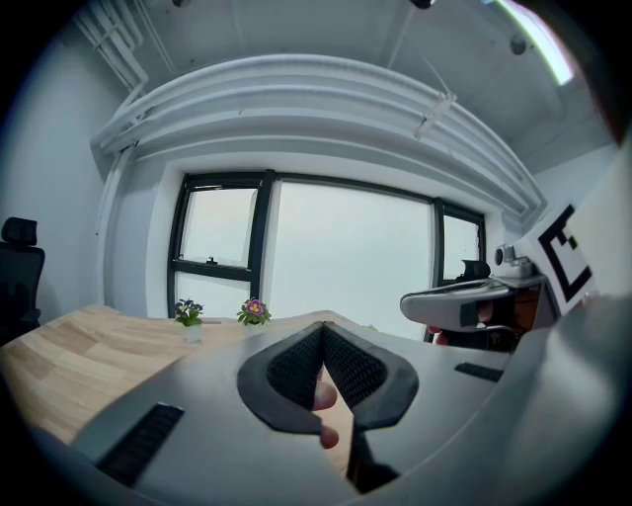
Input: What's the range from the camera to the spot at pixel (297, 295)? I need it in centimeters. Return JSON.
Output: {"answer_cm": 120.3}
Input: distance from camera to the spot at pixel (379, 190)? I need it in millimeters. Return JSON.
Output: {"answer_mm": 1245}
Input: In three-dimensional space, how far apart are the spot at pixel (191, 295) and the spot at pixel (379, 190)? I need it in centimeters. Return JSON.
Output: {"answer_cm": 202.4}
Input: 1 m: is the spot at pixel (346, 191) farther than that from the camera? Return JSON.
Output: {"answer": true}
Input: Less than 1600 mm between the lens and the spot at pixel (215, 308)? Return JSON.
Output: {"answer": true}
